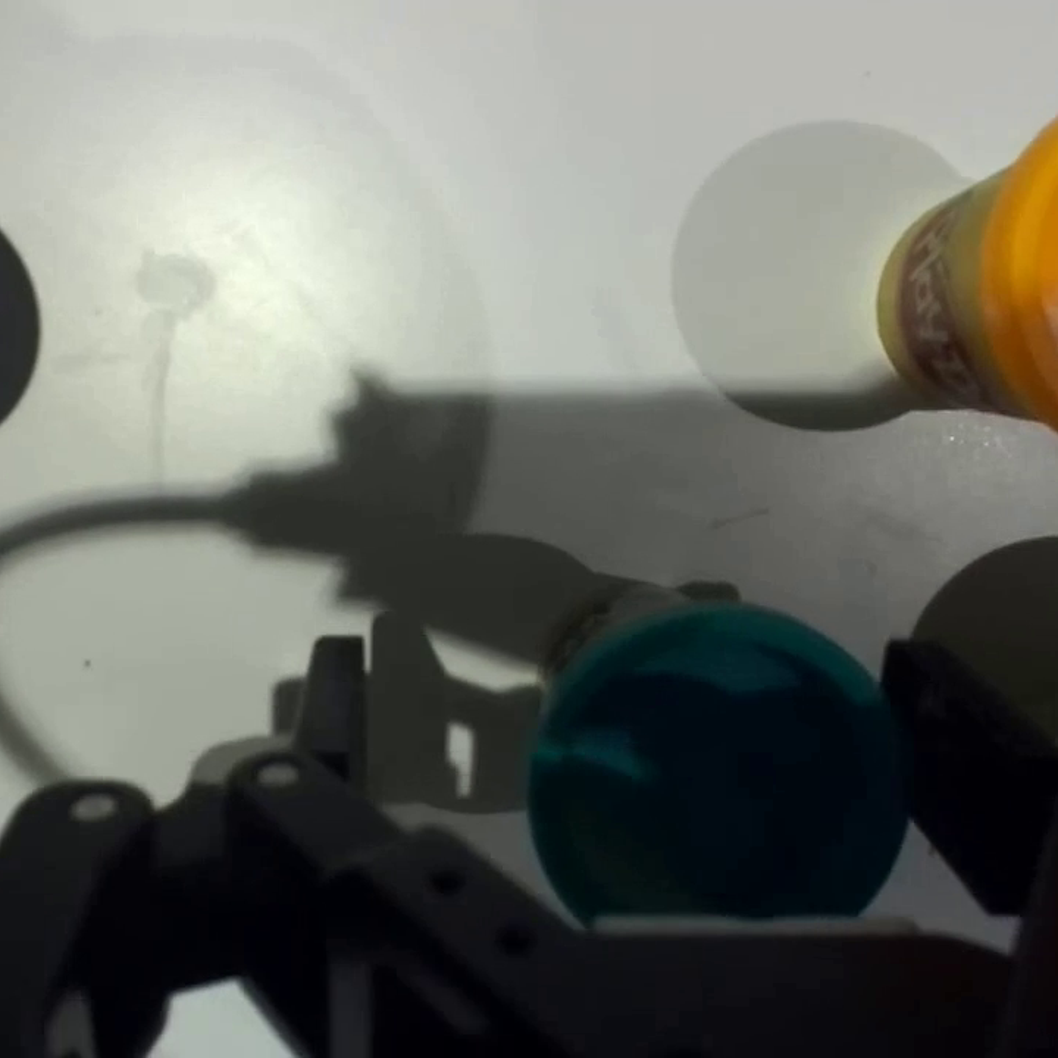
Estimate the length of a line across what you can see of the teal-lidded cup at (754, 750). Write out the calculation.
Real size ≈ 4.8 cm
Endpoints: (531, 756), (903, 747)
Size in pixels = √((903 − 531)² + (756 − 747)²) = 372 px
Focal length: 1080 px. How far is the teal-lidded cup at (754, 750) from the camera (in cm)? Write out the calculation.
Distance from the camera = focal length × real size / size in pixels = 1080 × 4.8 / 372 = 13.9 cm
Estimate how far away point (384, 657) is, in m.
0.195
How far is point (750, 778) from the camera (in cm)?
14.8
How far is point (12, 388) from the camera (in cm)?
18.9
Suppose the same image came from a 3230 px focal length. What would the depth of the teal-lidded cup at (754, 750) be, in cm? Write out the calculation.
Distance from the camera = focal length × real size / size in pixels = 3230 × 4.8 / 372 = 41.7 cm
